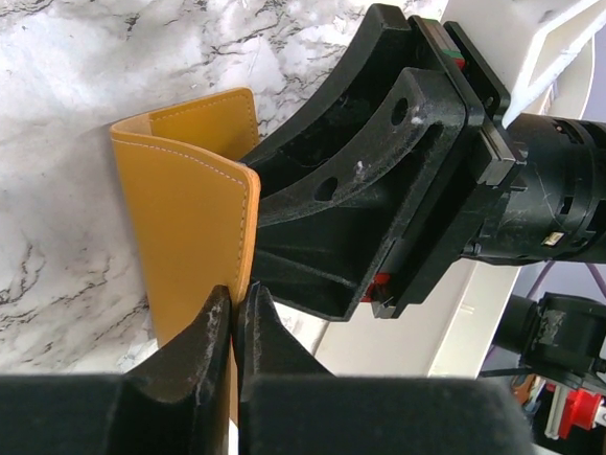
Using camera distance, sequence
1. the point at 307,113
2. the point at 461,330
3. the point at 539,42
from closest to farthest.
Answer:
1. the point at 539,42
2. the point at 307,113
3. the point at 461,330

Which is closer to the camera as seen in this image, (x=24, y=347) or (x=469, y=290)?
(x=24, y=347)

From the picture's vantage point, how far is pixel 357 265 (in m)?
0.168

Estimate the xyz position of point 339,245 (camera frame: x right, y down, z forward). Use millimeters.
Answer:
(13, 7, 172)

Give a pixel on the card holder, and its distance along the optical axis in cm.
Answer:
(188, 233), 14.7 cm

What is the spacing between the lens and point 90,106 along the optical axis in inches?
6.41

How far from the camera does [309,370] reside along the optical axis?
3.14 inches

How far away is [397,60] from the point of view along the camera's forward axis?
15.8 centimetres

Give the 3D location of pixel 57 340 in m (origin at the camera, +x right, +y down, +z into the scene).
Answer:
(-0.099, 0.045, 0.173)

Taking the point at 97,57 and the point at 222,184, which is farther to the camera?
the point at 97,57

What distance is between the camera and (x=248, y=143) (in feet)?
0.718

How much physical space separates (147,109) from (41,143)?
0.045 meters

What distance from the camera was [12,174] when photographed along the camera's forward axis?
0.482 ft

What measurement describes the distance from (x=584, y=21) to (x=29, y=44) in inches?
6.42

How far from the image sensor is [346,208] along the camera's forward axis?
159 mm

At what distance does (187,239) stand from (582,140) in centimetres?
14.2

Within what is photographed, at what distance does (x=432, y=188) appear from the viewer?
13.9cm

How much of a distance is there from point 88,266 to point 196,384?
0.130 metres
